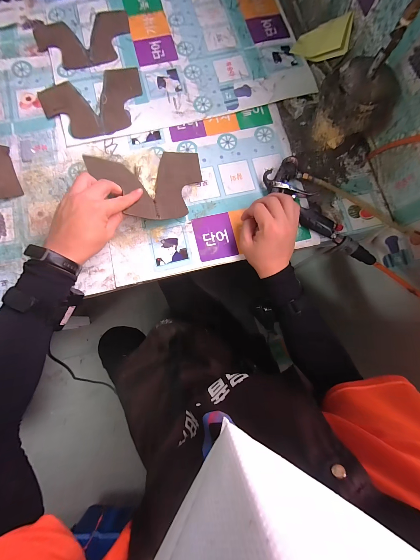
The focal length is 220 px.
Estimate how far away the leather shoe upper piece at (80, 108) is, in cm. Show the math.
Endpoints: (46, 116), (142, 90)
Physical size ≈ 20.1 cm
Size in the image = √((142 − 46)² + (116 − 90)²) = 99 px
Depth = focal length × physical size / size in the image = 220 × 20.1 / 99 = 44.7 cm
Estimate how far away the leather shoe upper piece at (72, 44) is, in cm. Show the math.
Endpoints: (37, 46), (129, 31)
Physical size ≈ 20.1 cm
Size in the image = √((129 − 37)² + (46 − 31)²) = 93 px
Depth = focal length × physical size / size in the image = 220 × 20.1 / 93 = 47.5 cm
